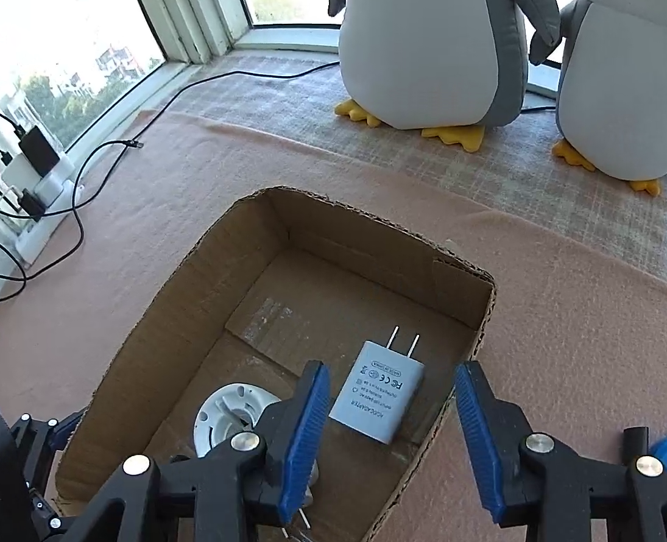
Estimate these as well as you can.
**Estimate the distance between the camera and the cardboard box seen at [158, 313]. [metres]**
0.217

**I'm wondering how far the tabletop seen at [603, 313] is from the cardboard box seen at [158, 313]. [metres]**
0.286

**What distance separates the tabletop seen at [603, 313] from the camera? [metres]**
0.200

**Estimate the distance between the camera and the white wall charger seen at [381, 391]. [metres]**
0.185

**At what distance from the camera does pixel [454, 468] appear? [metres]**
0.182

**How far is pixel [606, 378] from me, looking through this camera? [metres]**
0.179

